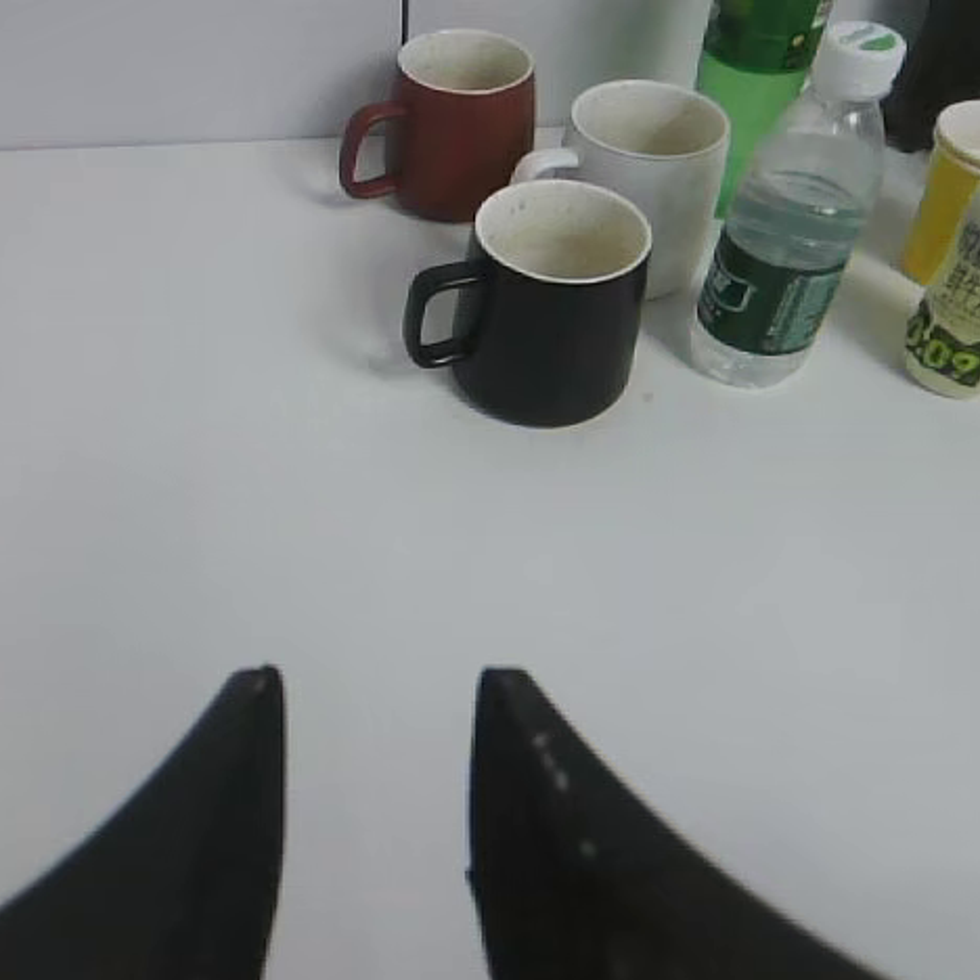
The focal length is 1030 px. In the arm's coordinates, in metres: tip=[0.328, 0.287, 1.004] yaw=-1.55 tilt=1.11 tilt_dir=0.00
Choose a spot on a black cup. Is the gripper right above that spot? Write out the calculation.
Black cup: pixel (545, 304)
Spot straight below the gripper: below the picture
Error right in the picture ≈ 0.085 m
Error up in the picture ≈ 0.303 m
Picture right, in the arm's axes = (cos(yaw), sin(yaw)) = (cos(-1.55), sin(-1.55)) = (0.021, -1.000)
Picture up, in the arm's axes = (-sin(yaw), cos(yaw)) = (1.000, 0.021)
Move = error right * picture right + error up * picture up = 0.085 * (0.021, -1.000) + 0.303 * (1.000, 0.021) = (0.305, -0.079) m
Target = tip + move = (0.328, 0.287) + (0.305, -0.079) = (0.633, 0.208) m
Length of the move = sqrt(0.305^2 + (-0.079)^2) = 0.315 m
Lined up (within 0.02 m)? 0.315 >= 0.02, so no
